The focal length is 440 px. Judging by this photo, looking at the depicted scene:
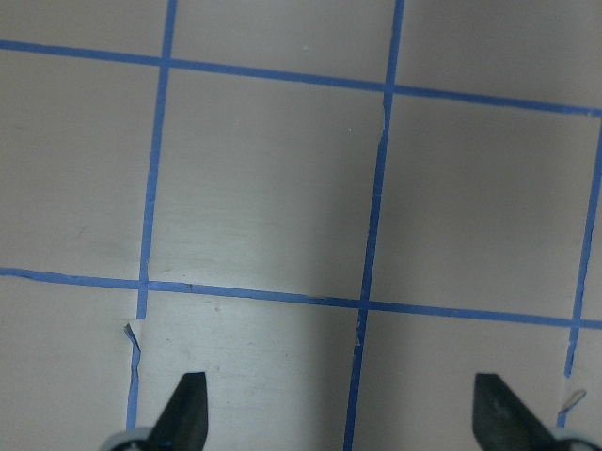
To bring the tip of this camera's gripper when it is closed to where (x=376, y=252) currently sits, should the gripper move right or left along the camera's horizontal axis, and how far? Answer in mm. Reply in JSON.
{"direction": "right", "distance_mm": 68}

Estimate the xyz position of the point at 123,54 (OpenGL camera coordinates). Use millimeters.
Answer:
(-189, 181, -458)

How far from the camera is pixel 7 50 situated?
0.454 meters

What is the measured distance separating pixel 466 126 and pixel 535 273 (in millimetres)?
182

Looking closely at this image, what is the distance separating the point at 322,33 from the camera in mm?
464

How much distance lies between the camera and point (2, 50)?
0.454 m

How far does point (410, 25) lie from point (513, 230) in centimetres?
25.0

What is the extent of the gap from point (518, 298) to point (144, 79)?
1.551ft

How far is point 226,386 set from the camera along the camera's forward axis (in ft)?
1.585

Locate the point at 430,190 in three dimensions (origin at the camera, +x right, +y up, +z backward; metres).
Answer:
(0.139, 0.041, -0.478)

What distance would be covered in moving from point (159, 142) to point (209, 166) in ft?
0.192

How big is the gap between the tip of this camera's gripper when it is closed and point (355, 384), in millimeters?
351

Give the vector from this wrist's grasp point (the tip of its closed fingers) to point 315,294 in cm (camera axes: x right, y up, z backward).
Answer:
(0.1, -1.7, -32.0)

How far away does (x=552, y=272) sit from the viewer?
487 millimetres

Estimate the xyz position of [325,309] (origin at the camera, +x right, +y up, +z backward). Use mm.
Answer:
(25, -91, -482)

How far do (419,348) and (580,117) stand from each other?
0.310 metres

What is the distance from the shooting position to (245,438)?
488 millimetres

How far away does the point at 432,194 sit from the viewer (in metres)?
0.478

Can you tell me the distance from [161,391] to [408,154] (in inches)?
14.81

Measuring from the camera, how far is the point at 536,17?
471 millimetres

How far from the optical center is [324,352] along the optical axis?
1.589ft

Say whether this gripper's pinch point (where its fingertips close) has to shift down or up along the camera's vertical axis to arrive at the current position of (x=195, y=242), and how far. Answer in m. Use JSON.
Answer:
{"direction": "up", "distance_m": 0.040}
